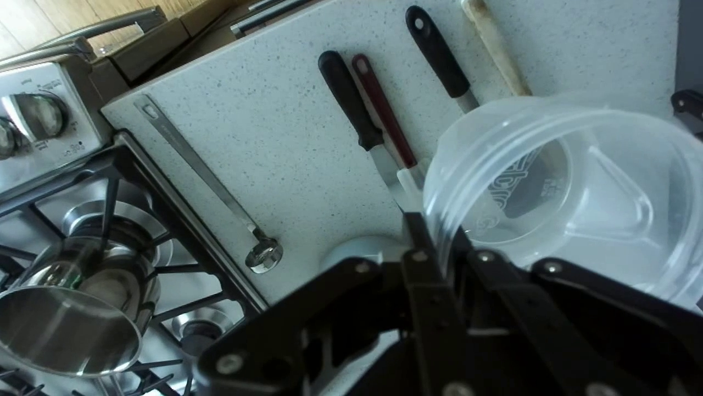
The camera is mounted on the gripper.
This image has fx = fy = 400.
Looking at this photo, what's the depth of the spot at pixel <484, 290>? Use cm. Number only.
11.3
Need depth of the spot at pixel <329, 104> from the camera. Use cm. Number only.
50.0
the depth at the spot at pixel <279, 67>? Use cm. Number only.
47.1
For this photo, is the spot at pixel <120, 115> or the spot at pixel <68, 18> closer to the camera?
spot at pixel <120, 115>
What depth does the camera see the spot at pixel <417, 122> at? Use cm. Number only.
52.2
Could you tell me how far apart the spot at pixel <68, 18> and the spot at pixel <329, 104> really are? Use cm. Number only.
120.5
